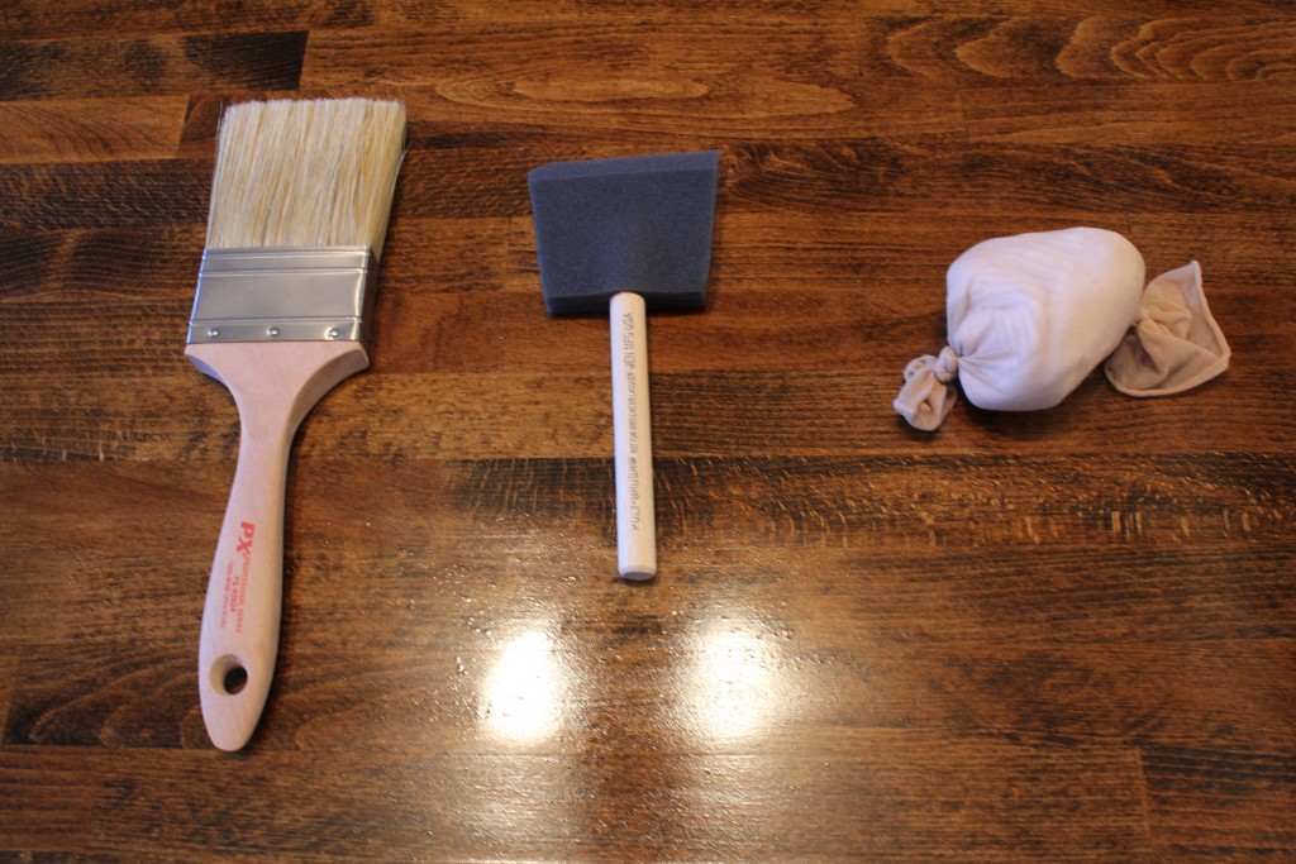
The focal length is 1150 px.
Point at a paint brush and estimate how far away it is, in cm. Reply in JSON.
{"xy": [279, 342], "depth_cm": 47.5}
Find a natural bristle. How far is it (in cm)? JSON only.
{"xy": [306, 173], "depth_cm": 50.2}
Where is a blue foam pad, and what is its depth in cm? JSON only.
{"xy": [625, 229], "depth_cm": 48.7}
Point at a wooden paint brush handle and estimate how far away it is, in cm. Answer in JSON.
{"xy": [256, 520], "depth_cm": 44.3}
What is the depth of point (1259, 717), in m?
0.42
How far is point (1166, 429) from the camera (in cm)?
46.9
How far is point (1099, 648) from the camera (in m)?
0.43
